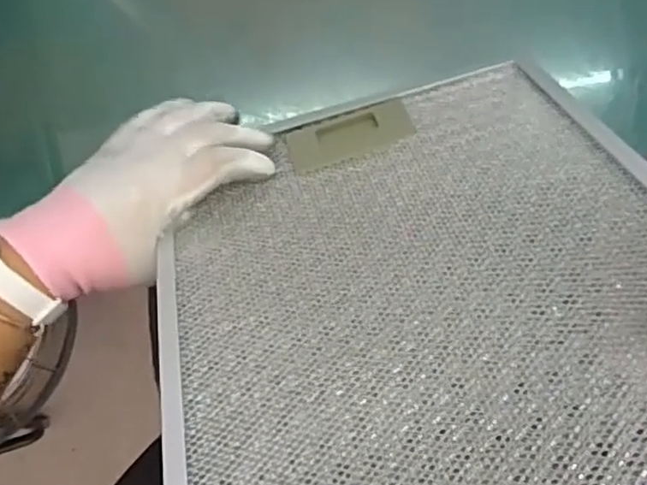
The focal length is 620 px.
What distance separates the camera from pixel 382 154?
16.72 inches

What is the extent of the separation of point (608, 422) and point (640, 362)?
3.1cm

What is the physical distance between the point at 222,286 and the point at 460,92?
21.9cm

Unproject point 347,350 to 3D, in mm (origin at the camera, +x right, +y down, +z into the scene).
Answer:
(13, 55, 314)

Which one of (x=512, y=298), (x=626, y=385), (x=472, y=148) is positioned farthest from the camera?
(x=472, y=148)

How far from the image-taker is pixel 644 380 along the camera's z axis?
230 millimetres

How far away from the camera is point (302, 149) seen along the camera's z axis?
17.75 inches

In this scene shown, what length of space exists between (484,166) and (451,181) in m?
0.023

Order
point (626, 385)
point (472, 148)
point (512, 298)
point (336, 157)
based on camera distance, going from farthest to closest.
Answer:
point (336, 157) > point (472, 148) > point (512, 298) > point (626, 385)

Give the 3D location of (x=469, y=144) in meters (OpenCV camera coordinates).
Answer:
(0.095, -0.062, 0.399)

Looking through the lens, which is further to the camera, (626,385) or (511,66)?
(511,66)

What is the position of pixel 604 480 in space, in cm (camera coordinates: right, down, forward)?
(10.2, 8.6, 20.9)

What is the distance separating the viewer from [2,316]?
375 millimetres

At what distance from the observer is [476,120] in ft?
1.375

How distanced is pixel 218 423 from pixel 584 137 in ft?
0.856

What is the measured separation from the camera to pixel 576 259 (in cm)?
29.8

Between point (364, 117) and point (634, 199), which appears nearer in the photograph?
point (634, 199)

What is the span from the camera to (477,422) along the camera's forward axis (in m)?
0.256

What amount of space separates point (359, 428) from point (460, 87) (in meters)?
0.276

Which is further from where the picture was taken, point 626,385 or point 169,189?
point 169,189

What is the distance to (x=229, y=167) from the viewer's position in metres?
0.409

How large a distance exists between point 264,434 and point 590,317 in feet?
0.530

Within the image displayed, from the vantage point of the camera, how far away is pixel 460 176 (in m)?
0.378
